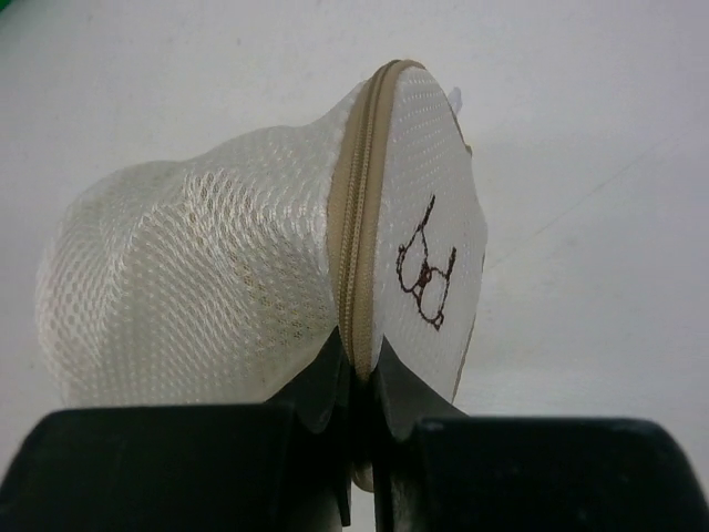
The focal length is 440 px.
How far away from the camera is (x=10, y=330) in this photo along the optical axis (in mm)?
347

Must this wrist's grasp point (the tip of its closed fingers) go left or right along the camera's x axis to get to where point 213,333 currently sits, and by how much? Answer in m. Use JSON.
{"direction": "left", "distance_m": 0.052}

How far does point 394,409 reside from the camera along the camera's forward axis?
78 millimetres

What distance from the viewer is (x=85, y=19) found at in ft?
1.23

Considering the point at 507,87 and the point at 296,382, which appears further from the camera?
the point at 507,87

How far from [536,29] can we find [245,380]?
357 millimetres

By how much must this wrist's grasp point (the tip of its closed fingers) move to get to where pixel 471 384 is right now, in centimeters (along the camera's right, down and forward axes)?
(8.1, 6.4, 17.2)

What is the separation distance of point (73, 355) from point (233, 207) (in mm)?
85

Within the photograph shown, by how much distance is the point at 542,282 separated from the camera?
0.33 m

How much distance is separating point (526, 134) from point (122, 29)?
0.35 m

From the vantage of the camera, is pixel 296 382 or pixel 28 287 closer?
pixel 296 382

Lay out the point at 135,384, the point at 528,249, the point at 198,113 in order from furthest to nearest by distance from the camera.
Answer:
the point at 198,113
the point at 528,249
the point at 135,384

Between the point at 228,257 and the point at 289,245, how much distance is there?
0.087ft

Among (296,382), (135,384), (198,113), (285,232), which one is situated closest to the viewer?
(296,382)

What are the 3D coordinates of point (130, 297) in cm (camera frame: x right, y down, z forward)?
(-8.5, 0.9, 15.7)

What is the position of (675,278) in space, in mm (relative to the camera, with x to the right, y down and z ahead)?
(233, 4, 322)

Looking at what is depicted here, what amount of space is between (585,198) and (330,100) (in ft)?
0.71

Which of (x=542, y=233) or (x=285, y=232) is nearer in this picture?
(x=285, y=232)

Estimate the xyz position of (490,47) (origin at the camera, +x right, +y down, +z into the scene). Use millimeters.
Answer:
(103, -184, 351)

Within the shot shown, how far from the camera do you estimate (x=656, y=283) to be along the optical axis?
1.057ft

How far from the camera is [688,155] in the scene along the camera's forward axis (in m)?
0.33

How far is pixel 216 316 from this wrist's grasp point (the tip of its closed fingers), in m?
0.05

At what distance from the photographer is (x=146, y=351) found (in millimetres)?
160

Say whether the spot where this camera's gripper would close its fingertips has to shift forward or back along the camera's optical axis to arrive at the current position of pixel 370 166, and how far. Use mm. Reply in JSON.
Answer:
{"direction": "back", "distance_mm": 34}

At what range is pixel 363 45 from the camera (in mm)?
357

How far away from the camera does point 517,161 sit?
0.34m

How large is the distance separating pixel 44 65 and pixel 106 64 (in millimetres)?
56
